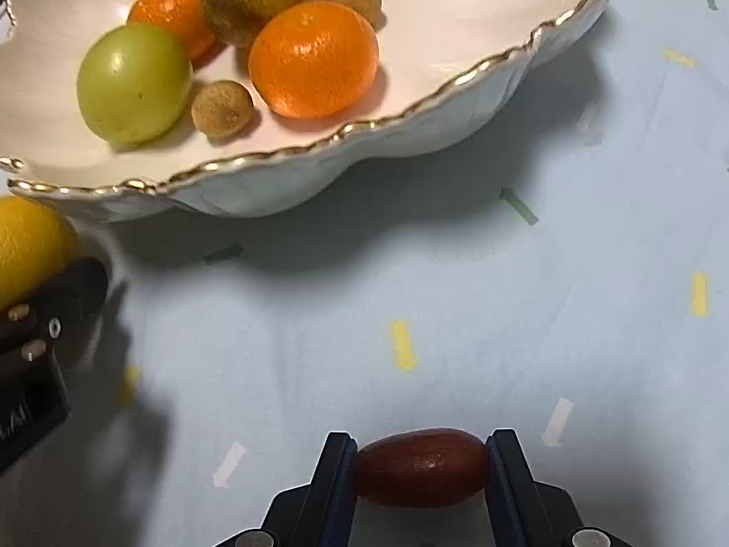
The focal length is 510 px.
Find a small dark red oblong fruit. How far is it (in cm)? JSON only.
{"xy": [428, 468], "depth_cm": 11.0}
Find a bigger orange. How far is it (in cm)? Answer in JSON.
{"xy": [313, 60], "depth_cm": 14.9}
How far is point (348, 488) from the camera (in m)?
0.103
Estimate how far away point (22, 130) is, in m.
0.145
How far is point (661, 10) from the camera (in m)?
0.193
